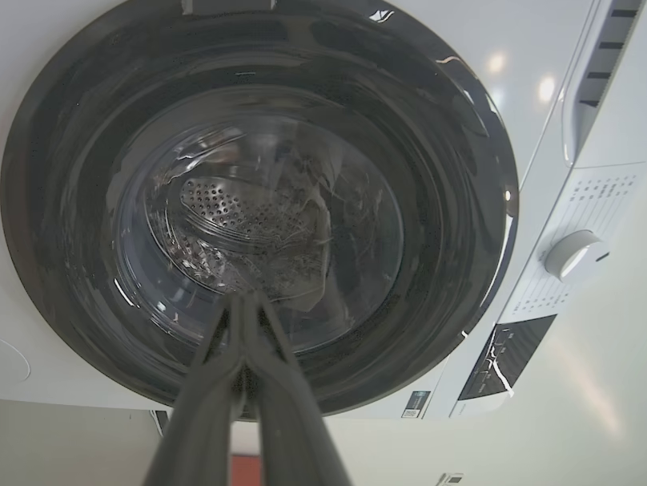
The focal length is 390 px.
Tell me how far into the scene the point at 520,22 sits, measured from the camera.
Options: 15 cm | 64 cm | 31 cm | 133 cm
31 cm
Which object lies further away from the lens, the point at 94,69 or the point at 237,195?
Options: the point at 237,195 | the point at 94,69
the point at 237,195
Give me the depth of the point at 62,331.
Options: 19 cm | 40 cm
40 cm
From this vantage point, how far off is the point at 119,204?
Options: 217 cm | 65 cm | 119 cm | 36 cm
36 cm
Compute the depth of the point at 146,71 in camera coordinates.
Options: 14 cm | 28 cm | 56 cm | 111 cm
28 cm
